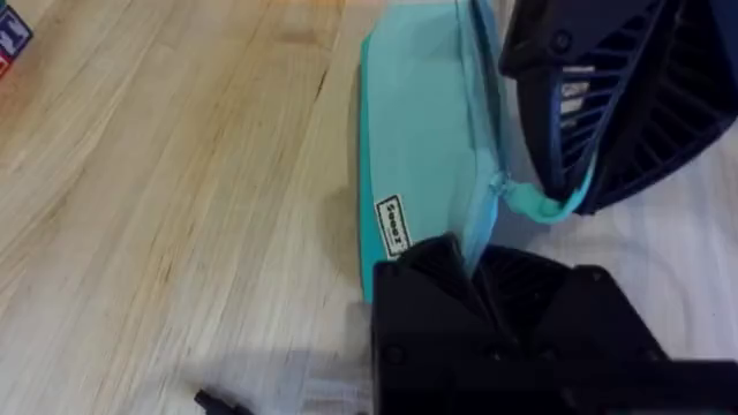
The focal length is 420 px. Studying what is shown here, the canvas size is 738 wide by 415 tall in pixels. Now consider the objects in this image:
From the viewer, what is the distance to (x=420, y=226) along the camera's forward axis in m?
0.210

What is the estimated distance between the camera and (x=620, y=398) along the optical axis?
8.6 cm

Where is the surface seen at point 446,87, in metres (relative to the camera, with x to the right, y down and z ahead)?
(0.040, -0.062, 0.209)

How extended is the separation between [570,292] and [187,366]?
0.210m

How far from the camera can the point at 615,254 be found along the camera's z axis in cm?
28.4

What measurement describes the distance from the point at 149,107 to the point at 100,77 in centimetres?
4.8

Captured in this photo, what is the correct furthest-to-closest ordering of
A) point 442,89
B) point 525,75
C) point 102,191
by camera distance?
point 102,191
point 442,89
point 525,75

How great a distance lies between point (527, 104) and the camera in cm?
15.1

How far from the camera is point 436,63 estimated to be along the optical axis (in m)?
0.214

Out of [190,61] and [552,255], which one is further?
[190,61]

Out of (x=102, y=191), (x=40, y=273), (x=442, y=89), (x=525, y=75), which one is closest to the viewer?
(x=525, y=75)

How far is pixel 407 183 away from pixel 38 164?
25.2cm

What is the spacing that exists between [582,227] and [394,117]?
0.160m

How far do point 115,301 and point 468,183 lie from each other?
216 millimetres

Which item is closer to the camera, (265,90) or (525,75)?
(525,75)

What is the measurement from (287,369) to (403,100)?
0.165 metres

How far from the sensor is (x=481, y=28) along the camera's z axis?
0.660ft

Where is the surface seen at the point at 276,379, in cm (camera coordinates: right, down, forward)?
(-5.1, 9.6, 24.1)

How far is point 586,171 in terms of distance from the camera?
0.532 feet

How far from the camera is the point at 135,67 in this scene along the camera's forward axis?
0.319 m

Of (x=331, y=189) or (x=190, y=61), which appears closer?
(x=331, y=189)

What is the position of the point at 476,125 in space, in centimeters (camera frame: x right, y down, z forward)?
(5.1, -4.0, 19.4)

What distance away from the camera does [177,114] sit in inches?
12.02
